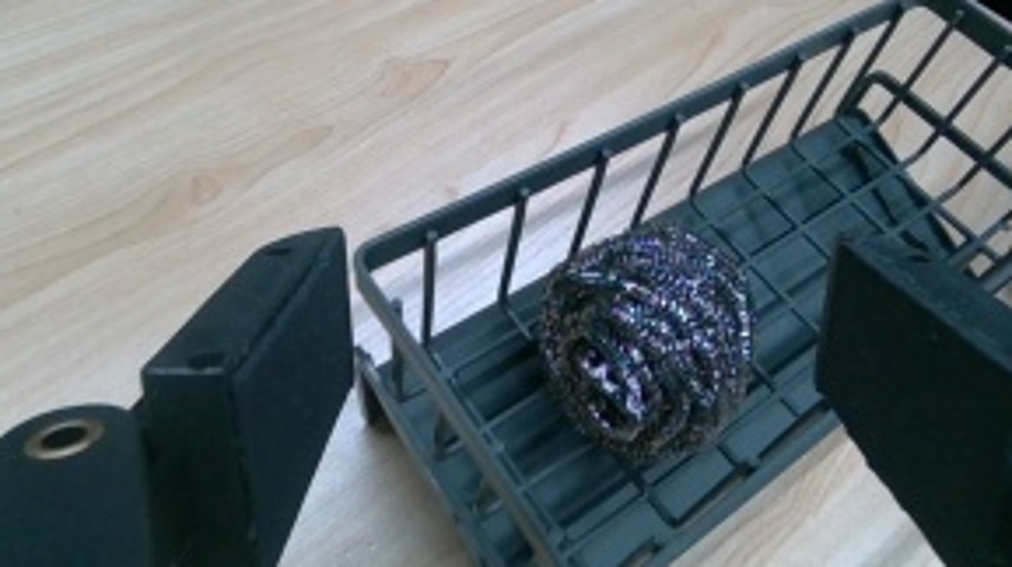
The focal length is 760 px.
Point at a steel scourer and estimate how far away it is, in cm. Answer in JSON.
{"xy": [642, 337], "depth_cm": 17.5}
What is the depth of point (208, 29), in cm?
35.0
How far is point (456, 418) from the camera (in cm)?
15.4
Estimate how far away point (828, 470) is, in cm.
26.4
